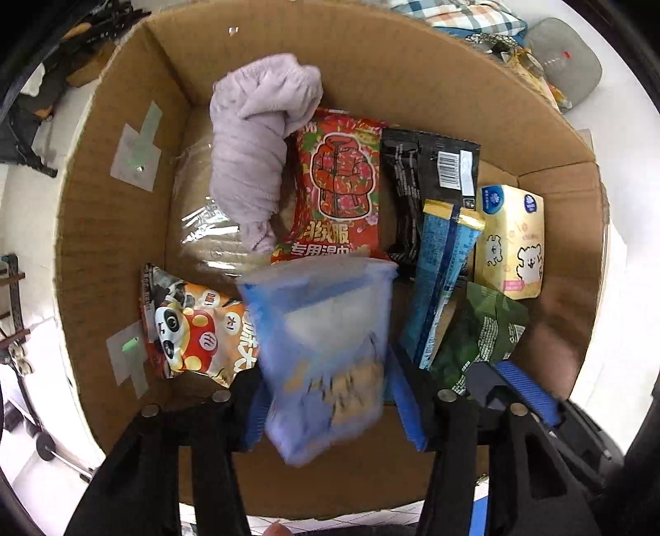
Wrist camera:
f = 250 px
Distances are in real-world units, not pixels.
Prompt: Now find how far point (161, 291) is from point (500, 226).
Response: Roughly 9.3 inches.

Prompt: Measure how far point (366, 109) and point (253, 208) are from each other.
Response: Looks like 4.1 inches.

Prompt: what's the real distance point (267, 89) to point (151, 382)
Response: Around 7.5 inches, point to point.

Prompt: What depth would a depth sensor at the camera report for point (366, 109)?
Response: Close to 5.8 inches.

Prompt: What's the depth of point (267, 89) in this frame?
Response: Depth: 3.4 inches.

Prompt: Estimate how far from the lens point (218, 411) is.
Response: I'd estimate 2.7 inches.

